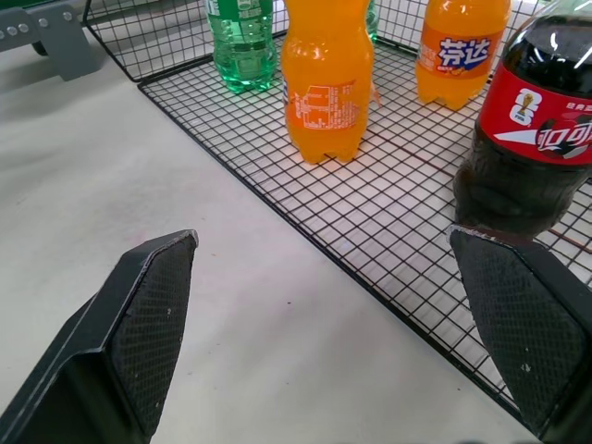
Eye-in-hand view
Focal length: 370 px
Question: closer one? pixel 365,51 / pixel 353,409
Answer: pixel 353,409

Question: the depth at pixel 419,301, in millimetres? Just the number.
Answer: 194

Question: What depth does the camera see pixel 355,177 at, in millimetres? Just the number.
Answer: 268

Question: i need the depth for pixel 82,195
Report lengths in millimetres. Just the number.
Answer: 268

